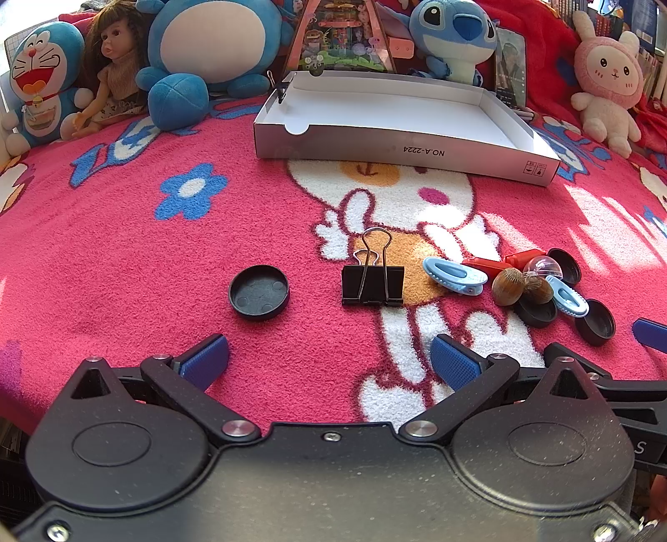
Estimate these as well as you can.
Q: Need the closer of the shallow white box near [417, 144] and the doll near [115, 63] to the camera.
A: shallow white box
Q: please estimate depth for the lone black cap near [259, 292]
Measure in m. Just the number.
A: 0.17
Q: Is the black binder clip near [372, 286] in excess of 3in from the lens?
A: Yes.
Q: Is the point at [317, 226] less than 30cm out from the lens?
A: Yes.
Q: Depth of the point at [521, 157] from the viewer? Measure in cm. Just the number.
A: 24
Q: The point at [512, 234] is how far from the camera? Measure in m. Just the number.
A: 0.22
